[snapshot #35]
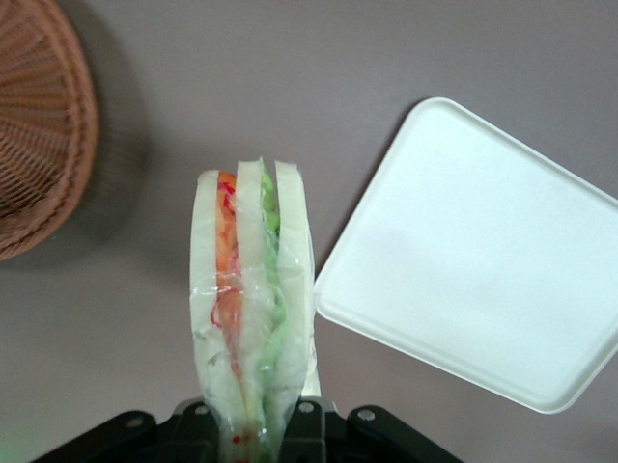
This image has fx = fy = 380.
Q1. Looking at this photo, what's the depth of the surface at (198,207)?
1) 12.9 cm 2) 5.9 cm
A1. 1

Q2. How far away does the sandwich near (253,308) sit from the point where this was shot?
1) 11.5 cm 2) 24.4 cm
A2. 1

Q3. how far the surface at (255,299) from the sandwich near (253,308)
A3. 0.3 cm

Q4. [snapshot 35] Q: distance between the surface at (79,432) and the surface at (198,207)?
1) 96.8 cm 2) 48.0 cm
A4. 2

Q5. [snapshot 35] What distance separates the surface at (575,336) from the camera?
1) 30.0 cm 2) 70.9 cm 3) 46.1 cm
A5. 3

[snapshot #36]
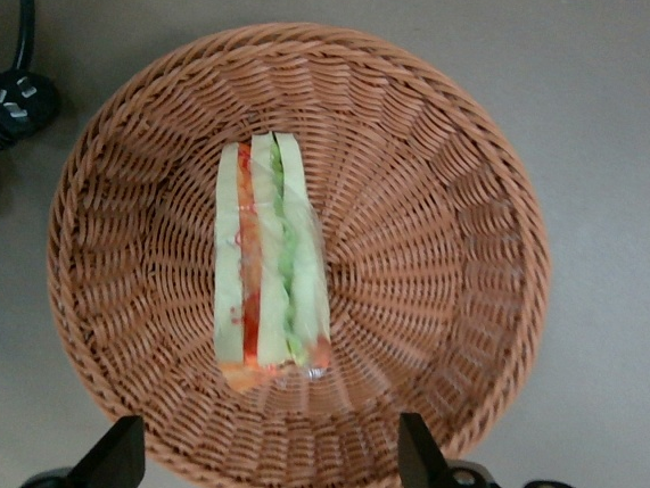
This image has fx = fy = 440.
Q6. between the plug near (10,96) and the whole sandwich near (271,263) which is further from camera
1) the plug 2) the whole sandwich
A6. 1

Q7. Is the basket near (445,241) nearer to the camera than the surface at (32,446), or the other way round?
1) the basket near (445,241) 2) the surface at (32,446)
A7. 1

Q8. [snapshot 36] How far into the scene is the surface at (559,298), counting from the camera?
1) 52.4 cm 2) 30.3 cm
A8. 2

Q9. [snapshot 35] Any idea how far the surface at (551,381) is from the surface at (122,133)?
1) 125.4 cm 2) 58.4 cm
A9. 2

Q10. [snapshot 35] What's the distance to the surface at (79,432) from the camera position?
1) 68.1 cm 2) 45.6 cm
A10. 2

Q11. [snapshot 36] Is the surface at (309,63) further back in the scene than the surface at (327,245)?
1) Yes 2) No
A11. 2

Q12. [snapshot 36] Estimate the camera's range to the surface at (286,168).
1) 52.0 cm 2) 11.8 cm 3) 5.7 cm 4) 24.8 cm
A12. 4

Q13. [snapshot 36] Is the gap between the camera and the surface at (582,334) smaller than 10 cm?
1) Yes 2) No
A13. 2

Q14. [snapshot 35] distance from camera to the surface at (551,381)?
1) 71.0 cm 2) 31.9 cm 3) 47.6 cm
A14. 3

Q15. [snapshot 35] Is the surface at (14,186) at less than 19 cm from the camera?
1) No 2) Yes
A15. 1

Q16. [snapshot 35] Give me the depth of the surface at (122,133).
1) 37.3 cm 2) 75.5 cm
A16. 1

